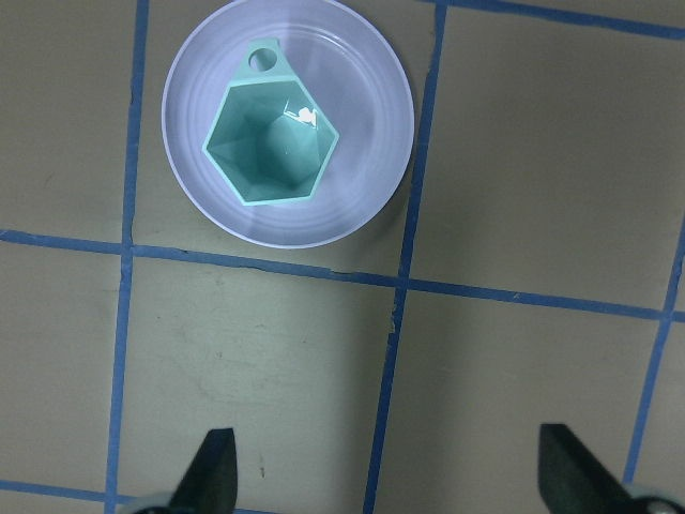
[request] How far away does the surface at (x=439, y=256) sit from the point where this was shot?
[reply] approximately 43.6 centimeters
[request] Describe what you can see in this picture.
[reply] A green cup with a ringed handle sits on a pale purple plate, on a tan surface marked with a grid of blue lines, with two dark gripper fingers at the bottom edge.
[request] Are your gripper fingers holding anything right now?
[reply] No, the gripper fingers are open and empty.
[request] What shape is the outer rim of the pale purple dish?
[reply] round, like a circle
